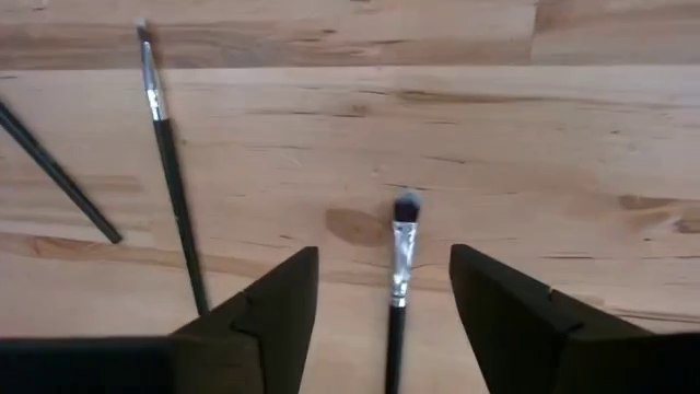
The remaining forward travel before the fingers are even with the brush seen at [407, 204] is 3.8 cm.
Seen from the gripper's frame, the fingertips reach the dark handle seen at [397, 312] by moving 0.8 cm to the right, 5.1 cm down and 3.9 cm forward.
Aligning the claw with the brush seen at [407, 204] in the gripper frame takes 0.9 cm to the right and 0.3 cm up.
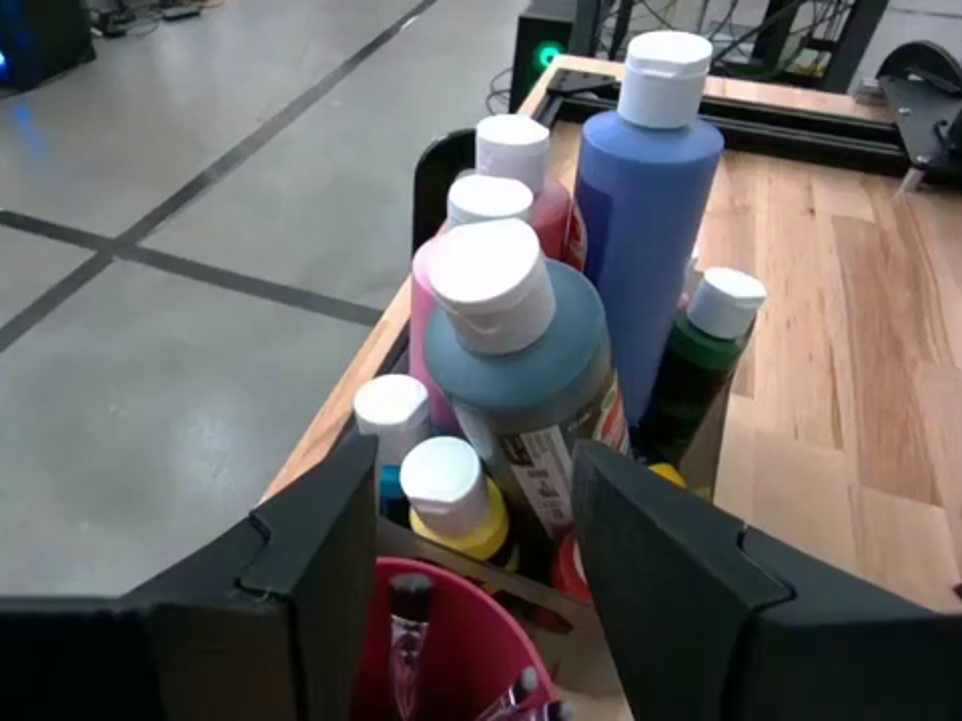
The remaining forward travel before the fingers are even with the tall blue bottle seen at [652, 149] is 13.7 cm.
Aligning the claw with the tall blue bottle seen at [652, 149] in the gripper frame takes 6.9 cm to the right and 5.0 cm up.
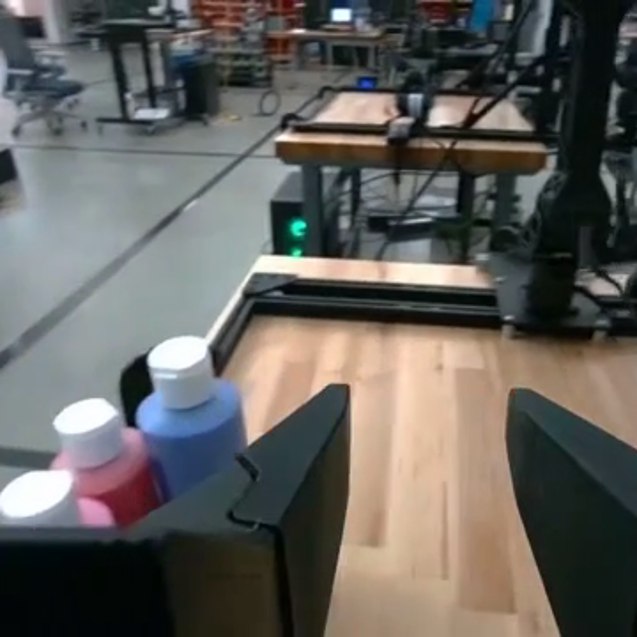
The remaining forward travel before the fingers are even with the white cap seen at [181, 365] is 14.1 cm.
